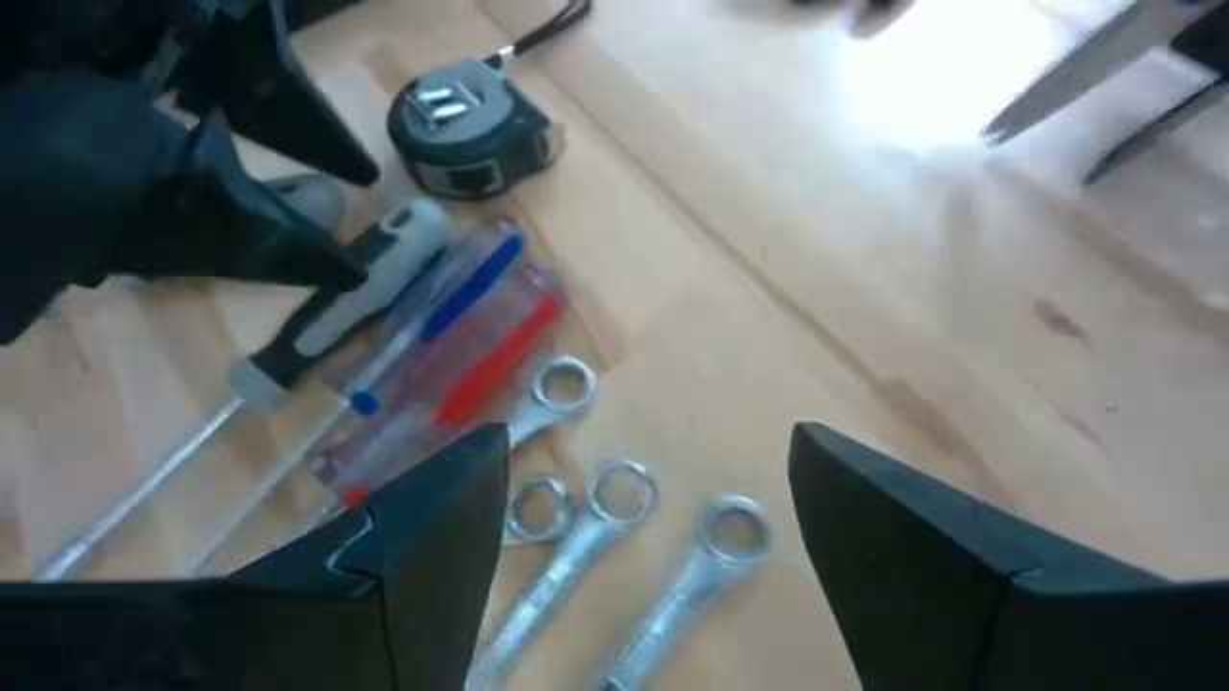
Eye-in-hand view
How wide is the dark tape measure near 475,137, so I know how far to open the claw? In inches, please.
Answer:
About 2.3 inches.
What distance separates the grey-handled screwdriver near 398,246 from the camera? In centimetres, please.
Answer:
About 23.5 centimetres.
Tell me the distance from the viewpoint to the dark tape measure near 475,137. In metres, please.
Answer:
About 0.257 metres.
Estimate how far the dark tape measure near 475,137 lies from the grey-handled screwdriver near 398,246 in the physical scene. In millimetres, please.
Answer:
About 58 millimetres.
